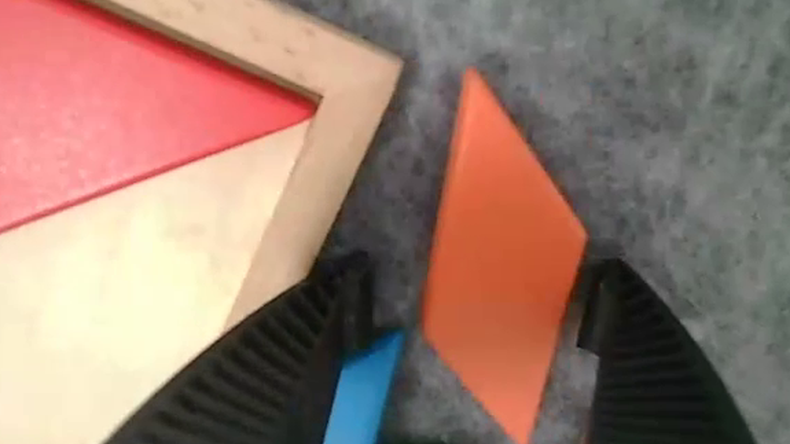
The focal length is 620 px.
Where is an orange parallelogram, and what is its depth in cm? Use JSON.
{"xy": [500, 256], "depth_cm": 10.8}
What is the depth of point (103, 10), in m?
0.097
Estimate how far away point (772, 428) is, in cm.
12.8
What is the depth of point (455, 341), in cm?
11.3
